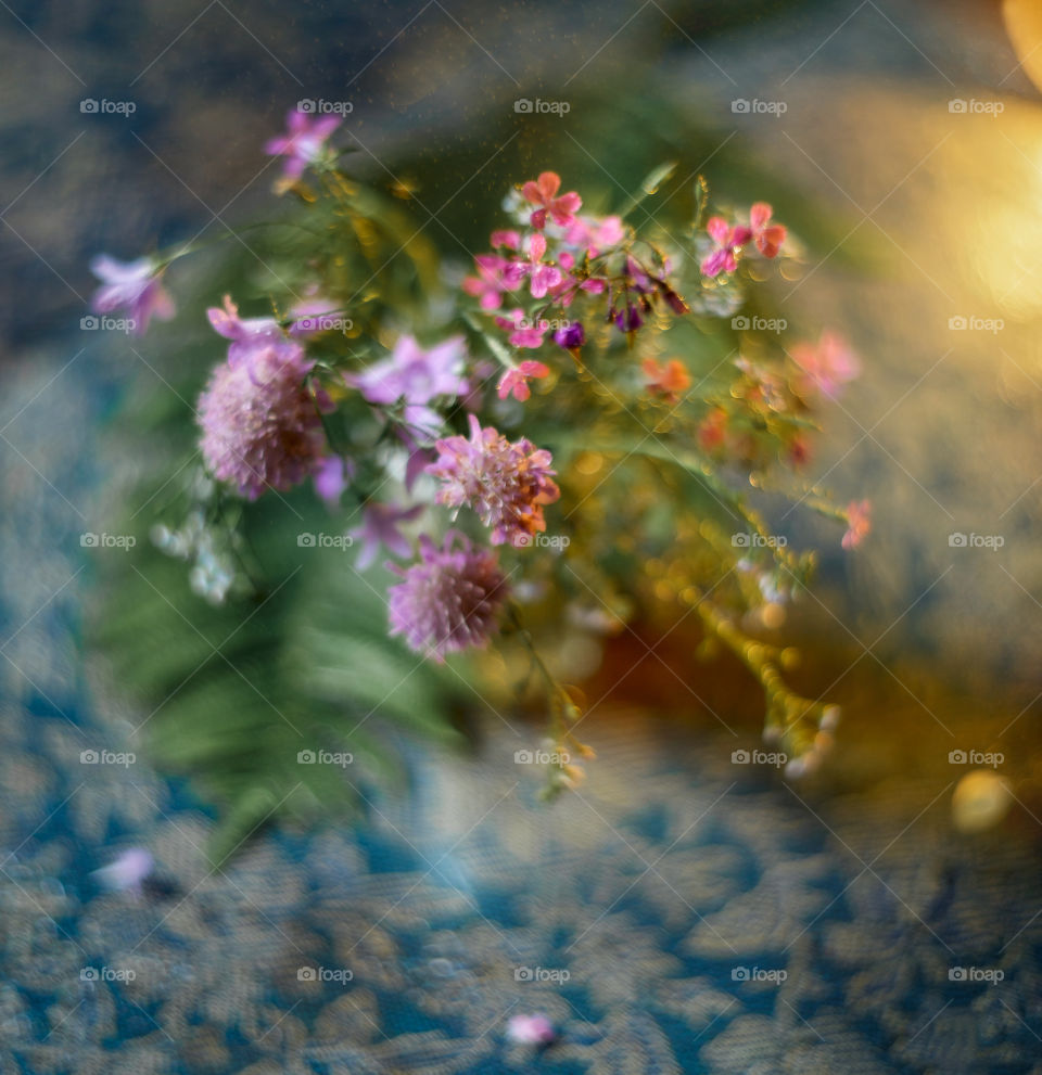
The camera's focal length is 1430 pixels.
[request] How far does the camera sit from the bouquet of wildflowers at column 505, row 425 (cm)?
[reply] 33 centimeters
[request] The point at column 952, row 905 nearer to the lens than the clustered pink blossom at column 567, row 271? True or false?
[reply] False
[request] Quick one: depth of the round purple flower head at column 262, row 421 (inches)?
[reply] 12 inches
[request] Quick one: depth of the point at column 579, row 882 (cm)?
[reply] 39 centimeters
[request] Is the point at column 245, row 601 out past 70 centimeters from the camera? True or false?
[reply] False
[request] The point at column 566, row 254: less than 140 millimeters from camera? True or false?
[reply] False
